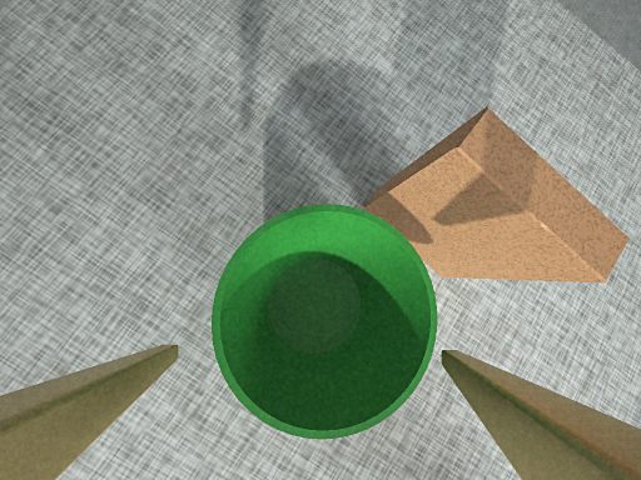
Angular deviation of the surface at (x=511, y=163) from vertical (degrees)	90
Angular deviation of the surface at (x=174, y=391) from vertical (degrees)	90
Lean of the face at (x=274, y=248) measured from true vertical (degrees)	24
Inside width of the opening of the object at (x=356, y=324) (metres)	0.106
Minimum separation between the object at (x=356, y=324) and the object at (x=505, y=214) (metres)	0.017
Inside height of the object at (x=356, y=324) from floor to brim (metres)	0.050
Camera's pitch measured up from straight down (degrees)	12
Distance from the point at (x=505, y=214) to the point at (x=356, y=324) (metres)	0.116
